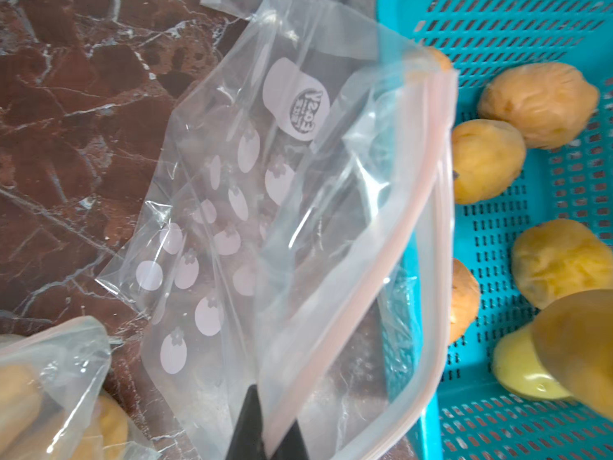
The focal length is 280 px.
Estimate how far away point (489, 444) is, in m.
0.227
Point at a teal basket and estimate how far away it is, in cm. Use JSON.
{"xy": [491, 440], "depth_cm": 23.1}
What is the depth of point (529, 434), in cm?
23.3
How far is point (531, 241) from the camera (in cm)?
25.4
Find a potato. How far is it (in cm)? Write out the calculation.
Pixel: (540, 96)
Edges: (500, 74), (584, 128)
Span in the image = sqrt((584 - 500)^2 + (128 - 74)^2) = 100 px
Actual span: about 8.4 cm
Depth = focal length * actual span / span in the image = 280 * 8.4 / 100 = 23.5 cm
